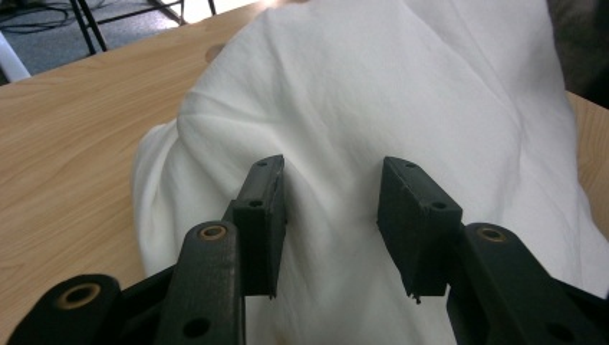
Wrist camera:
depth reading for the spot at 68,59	51.1 inches
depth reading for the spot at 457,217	2.8 inches
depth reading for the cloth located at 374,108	4.8 inches
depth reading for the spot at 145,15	60.9 inches
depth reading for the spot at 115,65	12.4 inches
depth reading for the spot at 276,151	4.8 inches
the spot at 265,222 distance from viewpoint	3.0 inches
